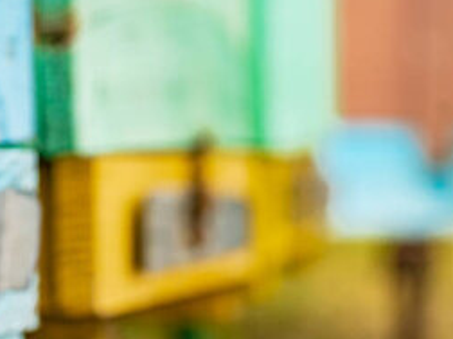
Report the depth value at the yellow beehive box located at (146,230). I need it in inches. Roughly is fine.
40 in

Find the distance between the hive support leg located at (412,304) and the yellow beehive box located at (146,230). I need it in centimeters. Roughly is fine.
152 cm

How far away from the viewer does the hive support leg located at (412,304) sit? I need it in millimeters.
2474 mm

